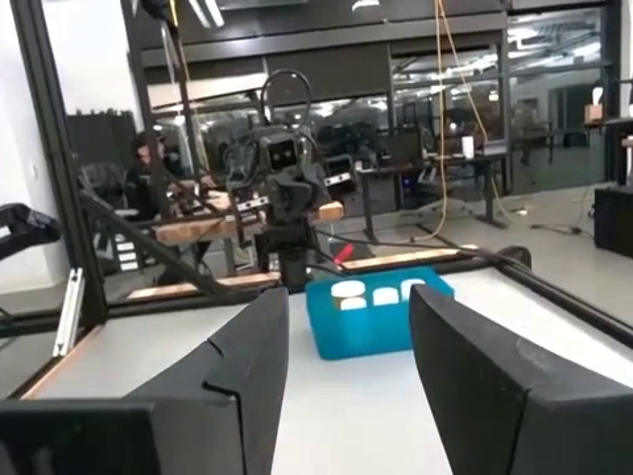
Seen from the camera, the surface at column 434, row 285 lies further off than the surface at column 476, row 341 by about fifty-one centimetres.
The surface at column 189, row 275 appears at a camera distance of eighty-one centimetres.
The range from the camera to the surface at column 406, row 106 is four hundred sixty-three centimetres.
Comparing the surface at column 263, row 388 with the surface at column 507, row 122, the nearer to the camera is the surface at column 263, row 388.
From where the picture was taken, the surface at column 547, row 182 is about four hundred ninety-seven centimetres away.
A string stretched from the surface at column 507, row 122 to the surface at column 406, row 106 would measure one hundred nineteen centimetres.
